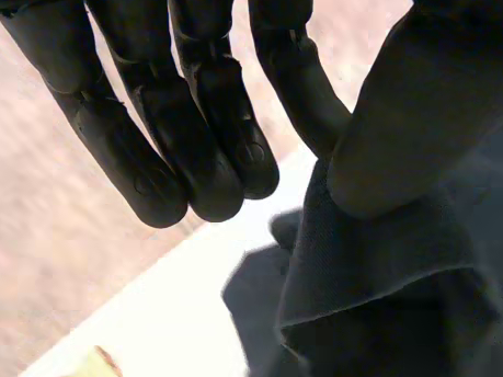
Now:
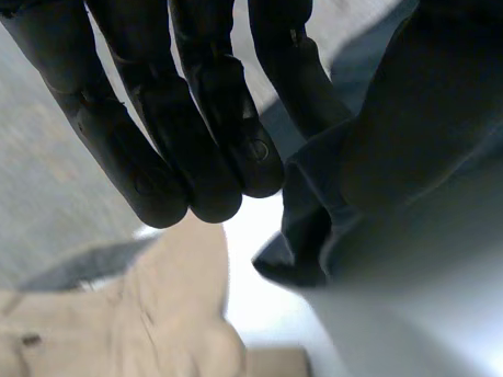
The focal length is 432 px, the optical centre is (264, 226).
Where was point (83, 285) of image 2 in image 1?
out of view
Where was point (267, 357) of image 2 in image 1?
out of view
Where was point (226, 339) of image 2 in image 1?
out of view
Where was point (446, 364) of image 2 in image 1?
out of view
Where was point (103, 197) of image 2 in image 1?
[4, 324]
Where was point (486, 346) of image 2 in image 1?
out of view
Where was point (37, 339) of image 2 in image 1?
out of view
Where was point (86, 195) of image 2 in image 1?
out of view
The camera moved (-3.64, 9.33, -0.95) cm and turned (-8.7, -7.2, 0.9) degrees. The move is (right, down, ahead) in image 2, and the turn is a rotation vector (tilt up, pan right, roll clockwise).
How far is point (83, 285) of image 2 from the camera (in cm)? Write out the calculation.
Same point in image 1: out of view, so can't triangulate
Estimated depth ~ 55.8 cm
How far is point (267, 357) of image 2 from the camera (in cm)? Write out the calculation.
Same point in image 1: out of view, so can't triangulate
Estimated depth ~ 25.0 cm
